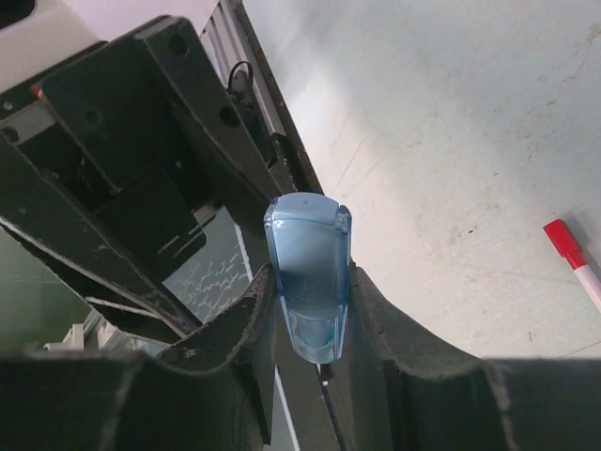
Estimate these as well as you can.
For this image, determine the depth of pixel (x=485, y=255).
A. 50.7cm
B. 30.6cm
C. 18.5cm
B
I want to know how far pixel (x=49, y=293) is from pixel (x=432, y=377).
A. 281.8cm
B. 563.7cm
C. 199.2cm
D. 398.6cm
C
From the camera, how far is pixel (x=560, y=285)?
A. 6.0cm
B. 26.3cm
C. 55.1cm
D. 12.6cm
B
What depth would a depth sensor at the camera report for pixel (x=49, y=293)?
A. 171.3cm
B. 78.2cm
A
